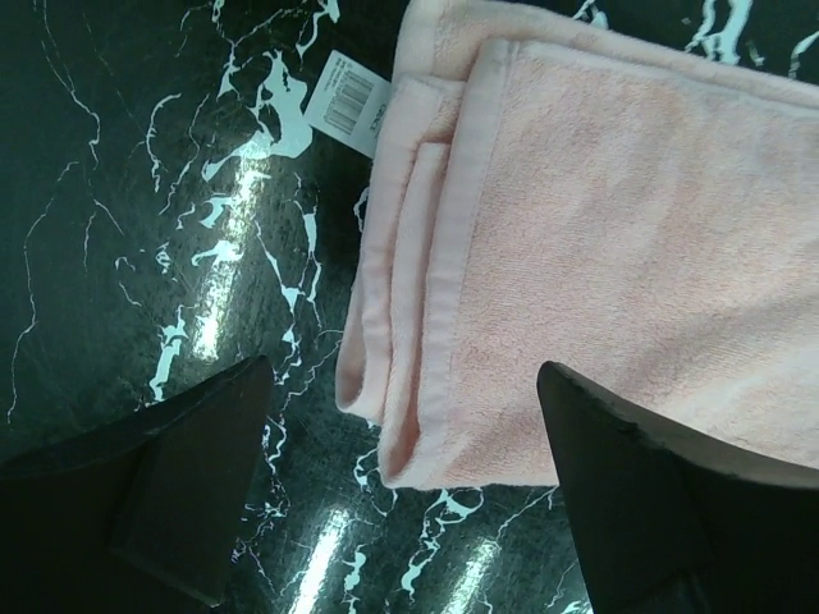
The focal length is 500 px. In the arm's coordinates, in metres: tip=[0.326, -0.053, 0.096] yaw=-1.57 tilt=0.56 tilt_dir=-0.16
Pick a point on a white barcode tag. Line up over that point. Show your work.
White barcode tag: at (351, 96)
Spot straight below the gripper: (391, 314)
Offset right in the image ~ -0.015 m
Offset up in the image ~ 0.085 m
Image right, in the arm's axes = (cos(yaw), sin(yaw)) = (cos(-1.57), sin(-1.57)) = (0.001, -1.000)
Image up, in the arm's axes = (-sin(yaw), cos(yaw)) = (1.000, 0.001)
Move = offset right * image right + offset up * image up = -0.015 * (0.001, -1.000) + 0.085 * (1.000, 0.001) = (0.085, 0.015) m
Goal = tip + move = (0.326, -0.053) + (0.085, 0.015) = (0.411, -0.038) m
Distance to move = sqrt(0.085**2 + 0.015**2) = 0.086 m
Lined up already (within 0.02 m)? 0.086 >= 0.02, so no
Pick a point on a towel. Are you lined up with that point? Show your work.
Towel: at (593, 197)
Spot straight below the gripper: (391, 314)
Offset right in the image ~ 0.081 m
Offset up in the image ~ 0.048 m
Image right, in the arm's axes = (cos(yaw), sin(yaw)) = (cos(-1.57), sin(-1.57)) = (0.001, -1.000)
Image up, in the arm's axes = (-sin(yaw), cos(yaw)) = (1.000, 0.001)
Move = offset right * image right + offset up * image up = 0.081 * (0.001, -1.000) + 0.048 * (1.000, 0.001) = (0.048, -0.081) m
Goal = tip + move = (0.326, -0.053) + (0.048, -0.081) = (0.374, -0.134) m
Distance to move = sqrt(0.048**2 + (-0.081)**2) = 0.094 m
Lined up (within 0.02 m)? 0.094 >= 0.02, so no
